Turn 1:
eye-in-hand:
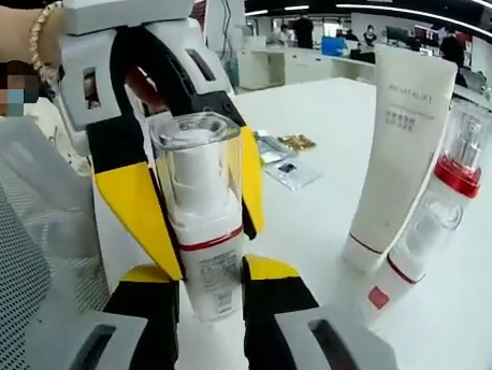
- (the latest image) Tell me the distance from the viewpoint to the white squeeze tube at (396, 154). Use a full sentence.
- In camera coordinates, the white squeeze tube at (396, 154) has a depth of 13.1cm.
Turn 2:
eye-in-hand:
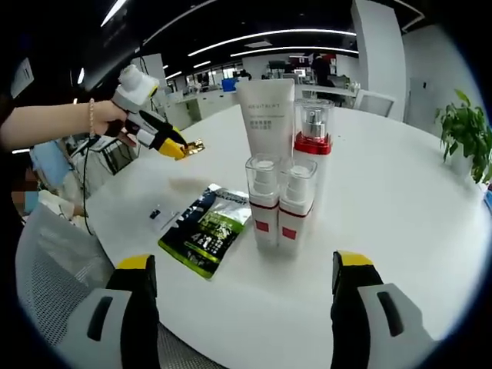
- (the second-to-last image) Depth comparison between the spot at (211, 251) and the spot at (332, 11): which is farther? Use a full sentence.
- Between the spot at (211, 251) and the spot at (332, 11), the greater distance from the camera belongs to the spot at (332, 11).
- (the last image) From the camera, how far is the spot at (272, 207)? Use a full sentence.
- The distance from the camera to the spot at (272, 207) is 14.7cm.
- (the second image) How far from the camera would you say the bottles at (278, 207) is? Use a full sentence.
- The estimated depth of the bottles at (278, 207) from the camera is 15.0cm.
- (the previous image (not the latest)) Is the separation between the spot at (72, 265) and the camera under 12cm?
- No
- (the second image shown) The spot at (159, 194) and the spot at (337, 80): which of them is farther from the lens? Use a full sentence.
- Between the spot at (159, 194) and the spot at (337, 80), the greater distance from the camera belongs to the spot at (337, 80).
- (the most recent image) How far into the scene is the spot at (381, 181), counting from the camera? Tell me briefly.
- The depth at the spot at (381, 181) is 25.9cm.
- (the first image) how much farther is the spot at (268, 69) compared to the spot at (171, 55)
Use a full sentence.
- From the camera, the spot at (268, 69) is more distant than the spot at (171, 55) by 338.1cm.
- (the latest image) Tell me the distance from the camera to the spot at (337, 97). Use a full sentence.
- Relative to the camera, the spot at (337, 97) sits at a depth of 224.5cm.
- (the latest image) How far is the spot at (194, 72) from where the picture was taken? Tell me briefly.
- The spot at (194, 72) appears at a camera distance of 436.0cm.
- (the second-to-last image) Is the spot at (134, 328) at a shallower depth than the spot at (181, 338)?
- Yes
